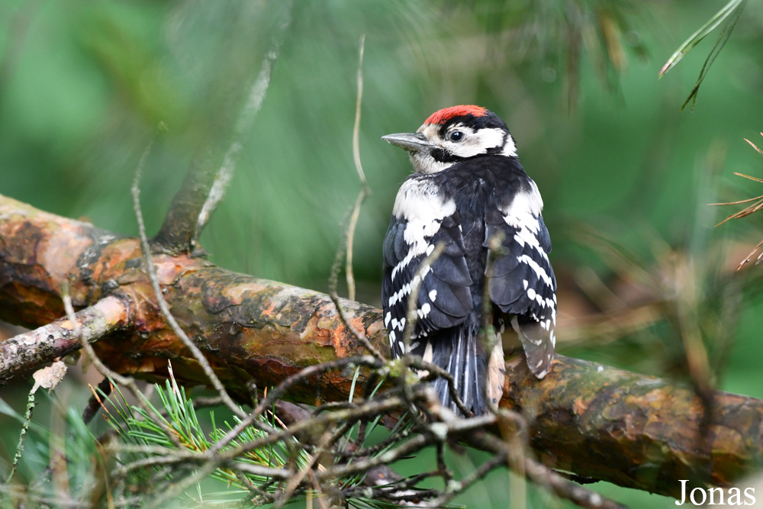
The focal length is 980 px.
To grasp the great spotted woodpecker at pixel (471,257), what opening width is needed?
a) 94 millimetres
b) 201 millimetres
a

